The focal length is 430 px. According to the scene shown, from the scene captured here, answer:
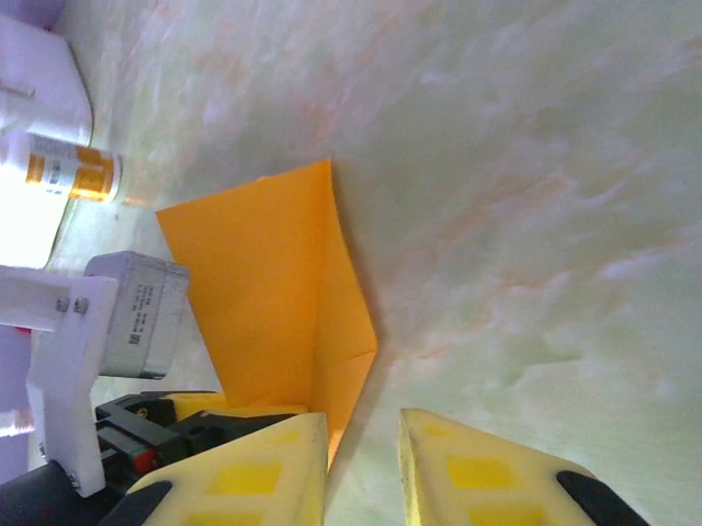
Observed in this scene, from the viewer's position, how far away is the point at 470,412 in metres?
0.163

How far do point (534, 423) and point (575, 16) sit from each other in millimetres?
142

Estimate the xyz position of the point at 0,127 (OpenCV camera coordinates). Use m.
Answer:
(-0.348, -0.134, 0.417)

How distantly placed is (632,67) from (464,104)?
5.8 centimetres

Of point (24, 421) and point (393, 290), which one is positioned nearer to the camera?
point (393, 290)

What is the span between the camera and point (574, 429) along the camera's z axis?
0.458 ft

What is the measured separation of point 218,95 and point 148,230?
0.442 feet

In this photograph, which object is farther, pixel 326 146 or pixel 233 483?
pixel 326 146

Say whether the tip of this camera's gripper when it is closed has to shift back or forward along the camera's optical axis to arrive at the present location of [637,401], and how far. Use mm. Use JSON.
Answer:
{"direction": "forward", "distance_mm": 36}

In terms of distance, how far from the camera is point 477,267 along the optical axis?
165 millimetres

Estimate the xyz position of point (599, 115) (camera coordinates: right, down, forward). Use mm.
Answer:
(81, -49, 140)

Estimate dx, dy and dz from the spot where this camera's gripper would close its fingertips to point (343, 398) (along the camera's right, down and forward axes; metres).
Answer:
(-0.007, 0.027, 0.109)

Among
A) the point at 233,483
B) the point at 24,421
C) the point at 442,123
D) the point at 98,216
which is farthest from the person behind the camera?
the point at 24,421

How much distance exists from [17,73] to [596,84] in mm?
538

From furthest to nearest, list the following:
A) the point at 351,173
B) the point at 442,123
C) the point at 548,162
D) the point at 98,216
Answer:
the point at 98,216 > the point at 351,173 > the point at 442,123 > the point at 548,162

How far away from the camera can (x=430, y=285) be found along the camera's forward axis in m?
0.178

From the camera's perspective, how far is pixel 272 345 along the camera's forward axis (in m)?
0.207

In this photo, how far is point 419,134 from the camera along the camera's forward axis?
0.186 meters

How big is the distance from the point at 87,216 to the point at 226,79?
0.911 ft

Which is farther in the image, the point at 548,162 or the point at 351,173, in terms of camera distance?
the point at 351,173

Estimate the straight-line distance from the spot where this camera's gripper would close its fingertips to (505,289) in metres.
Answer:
0.088

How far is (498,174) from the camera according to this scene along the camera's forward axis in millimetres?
162

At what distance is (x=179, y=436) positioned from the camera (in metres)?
0.147

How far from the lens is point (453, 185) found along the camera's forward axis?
0.572 ft

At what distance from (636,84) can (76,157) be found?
422 millimetres

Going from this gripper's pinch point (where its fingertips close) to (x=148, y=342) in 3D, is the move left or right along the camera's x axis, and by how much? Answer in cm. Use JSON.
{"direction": "left", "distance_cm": 7.4}

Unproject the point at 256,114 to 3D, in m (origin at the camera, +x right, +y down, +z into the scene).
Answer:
(-0.061, -0.094, 0.267)
